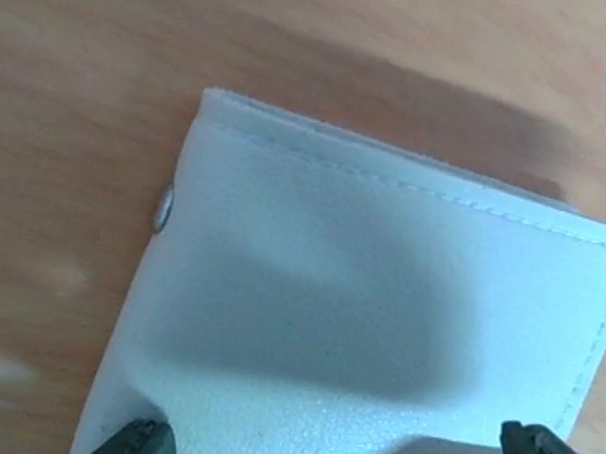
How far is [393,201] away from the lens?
97 mm

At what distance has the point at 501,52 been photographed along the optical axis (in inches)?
4.58

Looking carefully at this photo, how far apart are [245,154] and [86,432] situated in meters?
0.043

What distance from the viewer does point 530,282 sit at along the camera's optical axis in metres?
0.110

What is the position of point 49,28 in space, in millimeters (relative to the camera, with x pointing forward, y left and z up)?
(84, 29, 23)

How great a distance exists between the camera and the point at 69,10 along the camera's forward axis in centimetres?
8.4

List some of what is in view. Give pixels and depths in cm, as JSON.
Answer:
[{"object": "card holder", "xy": [375, 286], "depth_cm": 9.9}]

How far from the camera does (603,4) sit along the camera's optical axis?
0.406 ft

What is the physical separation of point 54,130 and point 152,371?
0.108ft

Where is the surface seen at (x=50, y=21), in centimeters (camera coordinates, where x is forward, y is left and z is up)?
(8.4, 2.9, 2.4)

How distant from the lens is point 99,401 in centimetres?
9.8

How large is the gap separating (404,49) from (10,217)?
0.196 ft

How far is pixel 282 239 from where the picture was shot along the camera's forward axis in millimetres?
94

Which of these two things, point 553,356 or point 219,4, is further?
point 553,356

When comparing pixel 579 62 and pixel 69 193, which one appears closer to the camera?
pixel 69 193

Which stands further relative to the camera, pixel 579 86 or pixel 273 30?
pixel 579 86

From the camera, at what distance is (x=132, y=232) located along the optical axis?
97 mm

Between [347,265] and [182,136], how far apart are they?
2.8 cm
